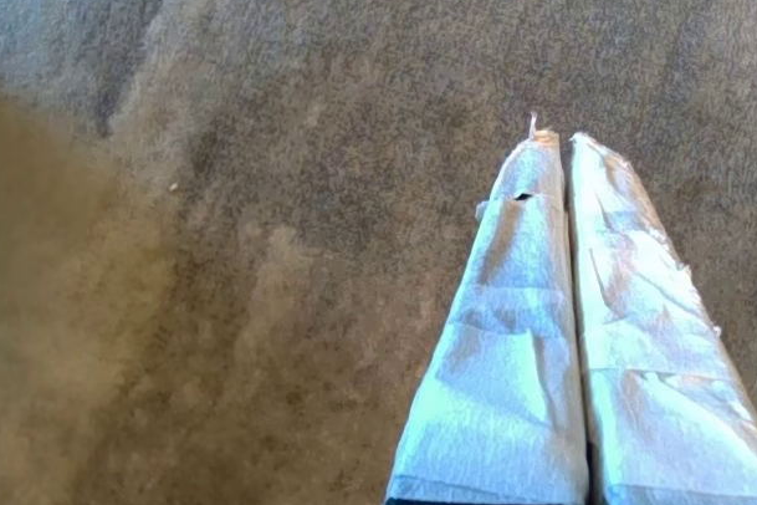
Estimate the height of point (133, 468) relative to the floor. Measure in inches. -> 0.0 in
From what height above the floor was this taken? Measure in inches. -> 25.4 in
